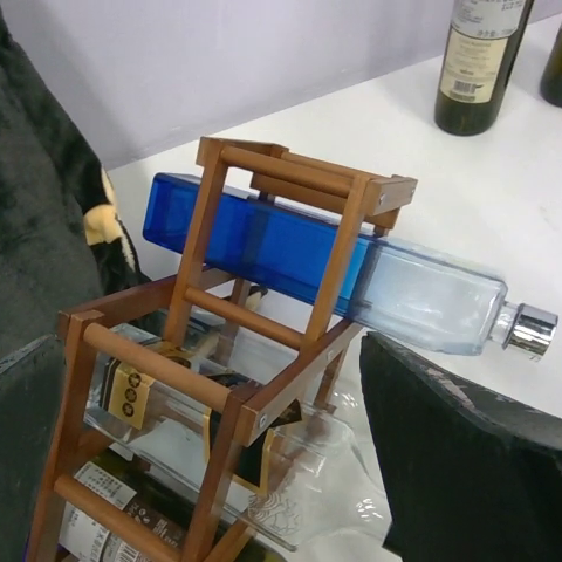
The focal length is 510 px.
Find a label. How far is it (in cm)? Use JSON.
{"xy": [473, 57], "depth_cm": 54.0}
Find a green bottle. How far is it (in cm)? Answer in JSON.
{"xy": [135, 492], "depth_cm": 32.8}
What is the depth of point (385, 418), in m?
0.126
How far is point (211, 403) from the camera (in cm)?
25.5
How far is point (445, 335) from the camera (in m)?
0.334
